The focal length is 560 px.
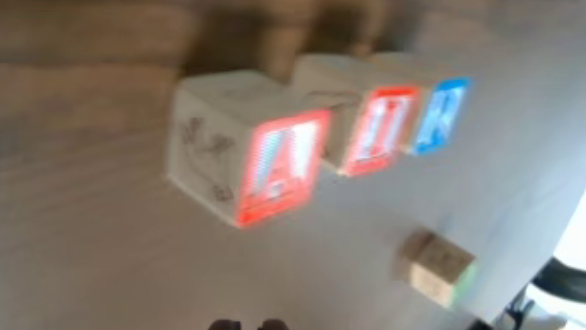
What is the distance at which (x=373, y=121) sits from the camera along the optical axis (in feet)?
0.566

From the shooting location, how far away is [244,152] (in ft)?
0.432

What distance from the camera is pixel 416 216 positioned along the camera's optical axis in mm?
339

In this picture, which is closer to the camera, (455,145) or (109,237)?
(109,237)

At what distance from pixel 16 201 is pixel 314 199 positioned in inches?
5.21

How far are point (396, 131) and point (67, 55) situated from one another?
0.364 ft

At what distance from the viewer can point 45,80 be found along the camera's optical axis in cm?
11.4

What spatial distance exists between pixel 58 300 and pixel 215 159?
5.9cm

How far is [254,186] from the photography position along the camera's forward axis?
0.138m

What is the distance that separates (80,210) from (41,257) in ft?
0.050

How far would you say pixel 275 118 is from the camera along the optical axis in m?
0.136

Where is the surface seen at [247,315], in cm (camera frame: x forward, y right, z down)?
(23.4, -1.9, 6.3)

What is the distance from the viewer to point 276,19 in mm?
163

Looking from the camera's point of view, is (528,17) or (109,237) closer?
(109,237)

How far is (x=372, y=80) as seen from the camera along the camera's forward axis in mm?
173

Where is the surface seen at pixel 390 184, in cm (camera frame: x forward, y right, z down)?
(28.7, 4.9, 1.0)

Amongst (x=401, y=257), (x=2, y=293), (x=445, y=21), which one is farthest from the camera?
(x=401, y=257)

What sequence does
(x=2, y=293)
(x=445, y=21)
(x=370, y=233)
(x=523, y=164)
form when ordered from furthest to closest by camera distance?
1. (x=523, y=164)
2. (x=370, y=233)
3. (x=445, y=21)
4. (x=2, y=293)

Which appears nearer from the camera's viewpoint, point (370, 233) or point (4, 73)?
point (4, 73)

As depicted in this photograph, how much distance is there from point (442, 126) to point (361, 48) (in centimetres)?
4.3

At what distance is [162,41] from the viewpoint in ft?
0.441

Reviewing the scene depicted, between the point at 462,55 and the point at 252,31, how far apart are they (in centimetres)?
15.7

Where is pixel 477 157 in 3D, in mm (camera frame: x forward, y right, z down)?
(381, 122, -6)
